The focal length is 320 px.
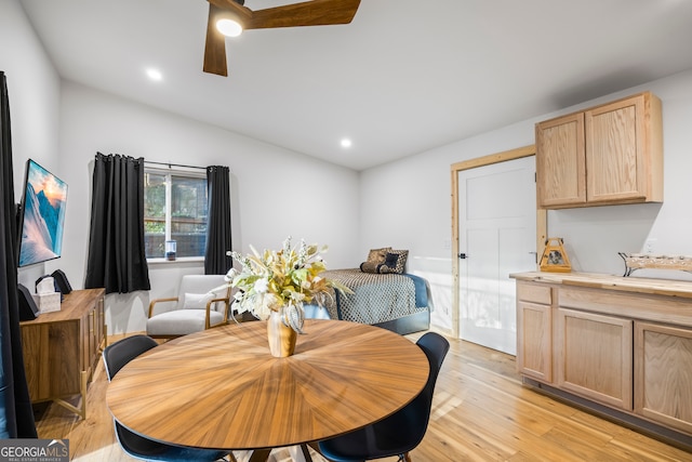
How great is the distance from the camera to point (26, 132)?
8.60ft

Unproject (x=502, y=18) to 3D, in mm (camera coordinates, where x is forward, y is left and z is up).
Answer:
(2057, -994, 1348)

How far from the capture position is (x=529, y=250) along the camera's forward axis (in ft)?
10.7

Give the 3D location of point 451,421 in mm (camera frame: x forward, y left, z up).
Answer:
(2186, -713, -1286)

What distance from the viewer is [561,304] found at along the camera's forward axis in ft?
7.90

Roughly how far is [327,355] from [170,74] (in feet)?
11.0

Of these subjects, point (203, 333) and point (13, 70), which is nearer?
point (203, 333)

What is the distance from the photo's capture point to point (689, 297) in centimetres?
182

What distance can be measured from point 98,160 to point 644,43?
16.7ft

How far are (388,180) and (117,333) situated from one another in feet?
13.8

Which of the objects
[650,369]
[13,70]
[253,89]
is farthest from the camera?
[253,89]

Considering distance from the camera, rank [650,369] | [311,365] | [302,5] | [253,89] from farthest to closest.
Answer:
[253,89]
[650,369]
[302,5]
[311,365]

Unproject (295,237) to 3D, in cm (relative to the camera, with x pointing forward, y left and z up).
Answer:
(512, 80, -10)

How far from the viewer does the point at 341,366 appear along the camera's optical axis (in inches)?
49.7

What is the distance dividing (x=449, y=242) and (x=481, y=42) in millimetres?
2364

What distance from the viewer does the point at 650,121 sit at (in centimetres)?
224

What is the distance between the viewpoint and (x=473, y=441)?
6.44ft

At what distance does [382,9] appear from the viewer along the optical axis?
2.11m

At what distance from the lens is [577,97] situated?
2.78 m

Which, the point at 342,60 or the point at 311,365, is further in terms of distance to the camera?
the point at 342,60

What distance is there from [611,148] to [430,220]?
221 centimetres

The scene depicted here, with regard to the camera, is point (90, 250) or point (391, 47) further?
point (90, 250)

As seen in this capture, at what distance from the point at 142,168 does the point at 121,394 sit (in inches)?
142
